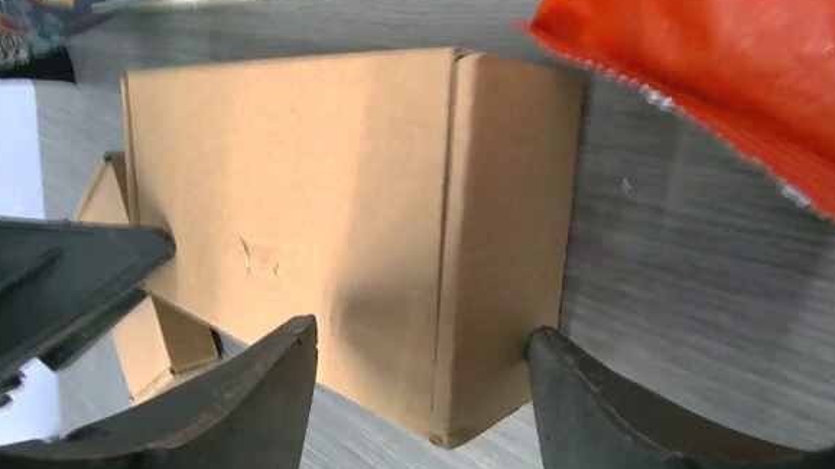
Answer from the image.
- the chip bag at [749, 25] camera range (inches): 4.2
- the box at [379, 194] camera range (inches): 5.3
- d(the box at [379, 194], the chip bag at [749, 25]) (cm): 8.3
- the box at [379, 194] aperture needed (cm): 8.8
